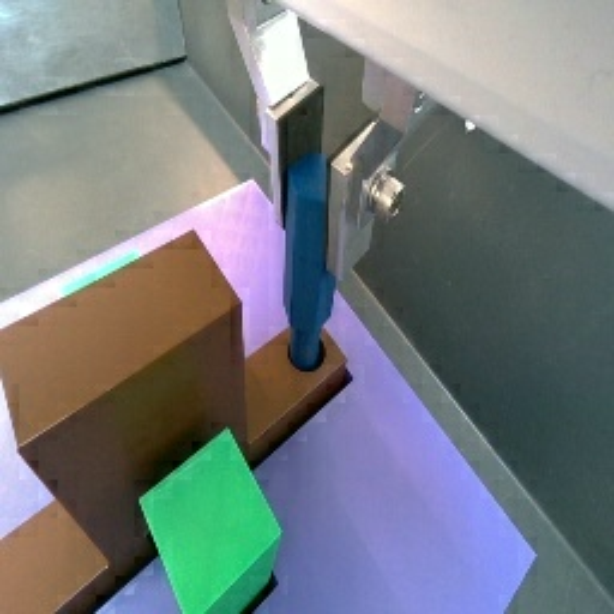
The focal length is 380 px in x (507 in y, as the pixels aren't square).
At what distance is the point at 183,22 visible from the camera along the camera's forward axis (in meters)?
0.424

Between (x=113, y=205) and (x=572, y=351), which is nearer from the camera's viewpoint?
(x=572, y=351)

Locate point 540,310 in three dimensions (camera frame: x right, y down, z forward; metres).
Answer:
(0.138, 0.002, 0.214)

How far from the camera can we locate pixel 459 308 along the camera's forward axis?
9.80 inches

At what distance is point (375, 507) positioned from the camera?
0.166m

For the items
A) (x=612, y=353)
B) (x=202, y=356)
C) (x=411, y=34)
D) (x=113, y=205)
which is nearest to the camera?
(x=411, y=34)

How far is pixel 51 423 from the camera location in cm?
8.4

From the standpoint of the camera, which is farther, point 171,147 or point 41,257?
point 171,147

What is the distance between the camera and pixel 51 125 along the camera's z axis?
349 millimetres

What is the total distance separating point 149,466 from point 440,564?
123 mm

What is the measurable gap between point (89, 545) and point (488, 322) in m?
0.229

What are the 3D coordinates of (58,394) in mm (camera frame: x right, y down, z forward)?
(-57, 16, 88)

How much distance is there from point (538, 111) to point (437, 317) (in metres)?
0.213

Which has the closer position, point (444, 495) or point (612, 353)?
point (444, 495)

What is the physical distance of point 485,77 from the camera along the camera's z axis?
6.2 centimetres

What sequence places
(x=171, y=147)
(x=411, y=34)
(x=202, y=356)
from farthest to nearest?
(x=171, y=147) > (x=202, y=356) > (x=411, y=34)

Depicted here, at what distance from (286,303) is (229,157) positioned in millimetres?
224

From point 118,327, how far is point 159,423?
0.025 meters

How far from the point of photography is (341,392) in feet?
0.631

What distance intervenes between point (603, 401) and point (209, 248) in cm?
22.9

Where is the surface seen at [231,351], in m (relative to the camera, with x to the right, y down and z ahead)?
(-0.021, 0.010, 0.115)

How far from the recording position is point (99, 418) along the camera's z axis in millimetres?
92

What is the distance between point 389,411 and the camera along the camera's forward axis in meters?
0.190
